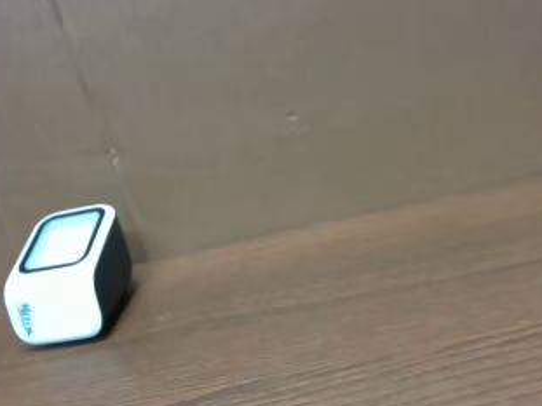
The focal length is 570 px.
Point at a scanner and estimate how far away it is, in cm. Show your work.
Position in the image: (68, 276)
Edge pixels: (3, 290), (131, 264)
Size in pixels = √((131 - 3)² + (290 - 264)²) = 131 px
True size ≈ 11.9 cm
Distance = focal length · true size / size in pixels = 570 · 11.9 / 131 = 51.8 cm
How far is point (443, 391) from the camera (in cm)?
35.1
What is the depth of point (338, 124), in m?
0.58
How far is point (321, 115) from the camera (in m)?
0.57
